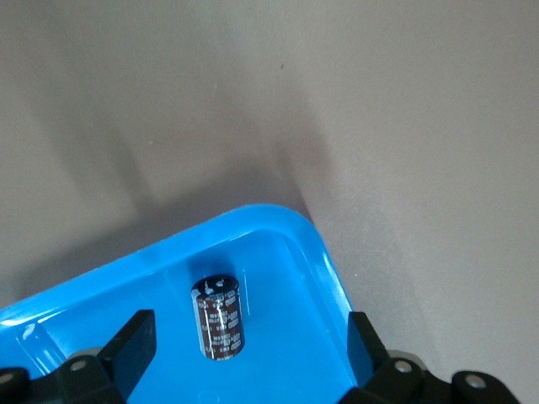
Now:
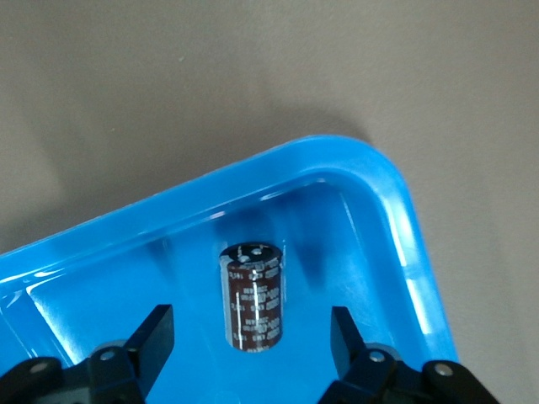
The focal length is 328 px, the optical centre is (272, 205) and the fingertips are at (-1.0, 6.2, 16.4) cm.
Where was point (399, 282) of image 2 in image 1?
[327, 302]
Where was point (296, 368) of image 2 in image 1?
[259, 369]
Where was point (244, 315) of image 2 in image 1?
[212, 333]
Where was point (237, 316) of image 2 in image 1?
[208, 334]
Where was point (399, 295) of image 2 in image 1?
[330, 311]
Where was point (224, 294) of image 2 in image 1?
[196, 318]
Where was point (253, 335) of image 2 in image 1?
[220, 347]
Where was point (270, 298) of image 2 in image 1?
[231, 319]
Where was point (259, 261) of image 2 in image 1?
[220, 293]
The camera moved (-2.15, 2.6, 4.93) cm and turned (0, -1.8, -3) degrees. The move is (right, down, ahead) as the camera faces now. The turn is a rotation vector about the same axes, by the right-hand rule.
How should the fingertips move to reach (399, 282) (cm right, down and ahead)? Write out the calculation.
Match in image 1: (327, 302)
Lens distortion: small
Corrected for the turn = (327, 302) rotated by (0, 1.8, 3) degrees = (332, 306)
Shift in x = 332 - 399 = -67 px
Pixels from centre = 332 - 272 = 60 px
Depth = (focal length · move right - pixels from centre · move ahead) / shift = (328 · (-2.15) - 60 · 4.93) / (-67) = (-705.2 - 295.8) / (-67) = -1001 / (-67) = 14.9 cm
Right of the camera = (x - centre x) · depth / focal length = (399 - 272) · 14.9 / 328 = 5.8 cm
Down from the camera = (y - centre y) · depth / focal length = (282 - 205) · 14.9 / 328 = 3.5 cm
Offset = (right, down, depth) - fingertips = (5.8, 3.5, 14.9) - (-1.0, 6.2, 16.4) = (6.8, -2.7, -1.5) cm
Would closing now pinch that exact spot? no
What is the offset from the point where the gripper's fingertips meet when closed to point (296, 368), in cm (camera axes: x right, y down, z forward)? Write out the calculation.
Match in image 1: (259, 369)
Lens distortion: small
Corrected for the turn = (259, 369) rotated by (0, 1.8, 3) degrees = (261, 368)
Shift in x = 261 - 296 = -35 px
Pixels from centre = 261 - 272 = -11 px
Depth = (focal length · move right - pixels from centre · move ahead) / shift = (328 · (-2.15) - (-11) · 4.93) / (-35) = (-705.2 - (-54.23)) / (-35) = -650.97 / (-35) = 18.6 cm
Right of the camera = (x - centre x) · depth / focal length = (296 - 272) · 18.6 / 328 = 1.4 cm
Down from the camera = (y - centre y) · depth / focal length = (368 - 205) · 18.6 / 328 = 9.2 cm
Offset = (right, down, depth) - fingertips = (1.4, 9.2, 18.6) - (-1.0, 6.2, 16.4) = (2.4, 3.0, 2.2) cm
Would closing now pinch that exact spot? no
